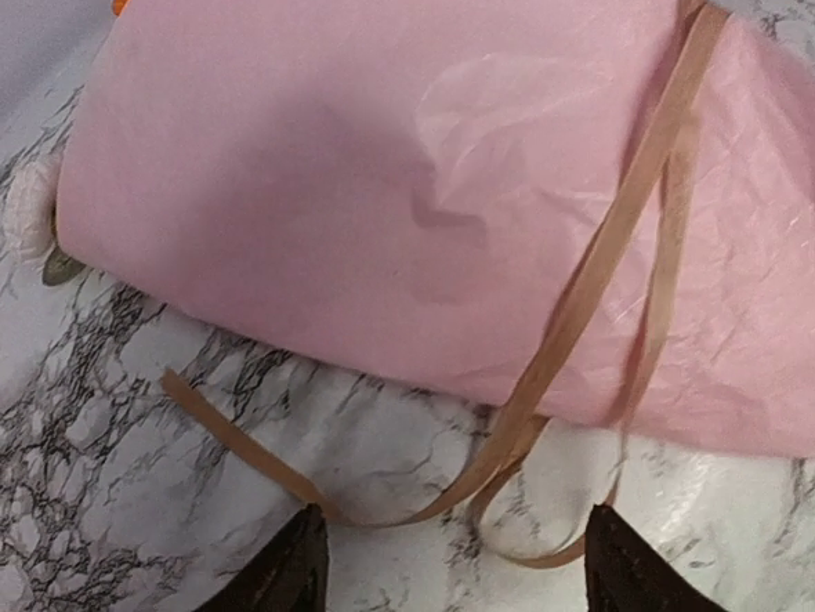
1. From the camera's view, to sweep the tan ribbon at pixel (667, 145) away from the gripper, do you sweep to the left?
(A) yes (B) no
B
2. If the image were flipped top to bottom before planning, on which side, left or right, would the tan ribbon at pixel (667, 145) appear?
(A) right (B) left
A
